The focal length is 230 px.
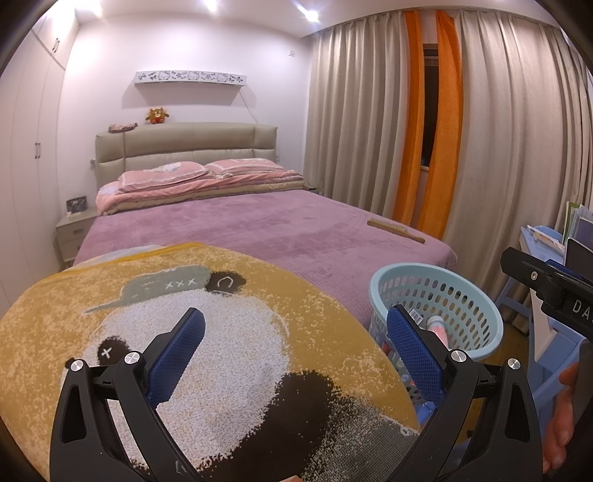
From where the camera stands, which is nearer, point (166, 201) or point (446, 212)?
point (166, 201)

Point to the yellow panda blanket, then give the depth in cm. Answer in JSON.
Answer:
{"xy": [228, 340], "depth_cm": 21.0}

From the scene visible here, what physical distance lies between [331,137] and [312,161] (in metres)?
0.43

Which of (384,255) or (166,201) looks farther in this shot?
(166,201)

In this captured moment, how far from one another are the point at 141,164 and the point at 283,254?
1.64 meters

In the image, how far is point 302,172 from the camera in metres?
2.80

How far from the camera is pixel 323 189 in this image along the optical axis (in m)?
2.53

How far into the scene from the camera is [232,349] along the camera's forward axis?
199 millimetres

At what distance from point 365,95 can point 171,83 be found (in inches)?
74.07

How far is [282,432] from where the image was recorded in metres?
0.13

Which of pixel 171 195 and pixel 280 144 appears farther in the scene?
pixel 280 144

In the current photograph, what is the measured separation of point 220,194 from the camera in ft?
5.07

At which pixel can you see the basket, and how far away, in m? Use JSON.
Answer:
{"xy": [460, 296], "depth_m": 0.386}

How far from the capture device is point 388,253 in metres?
0.90

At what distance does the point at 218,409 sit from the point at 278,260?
63.0 cm

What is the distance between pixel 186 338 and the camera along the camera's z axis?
0.08 metres

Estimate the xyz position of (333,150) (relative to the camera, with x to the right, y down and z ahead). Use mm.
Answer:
(393, -1025, 2263)

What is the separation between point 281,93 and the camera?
2.27 m

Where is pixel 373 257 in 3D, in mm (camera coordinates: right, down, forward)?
(298, 41, 851)
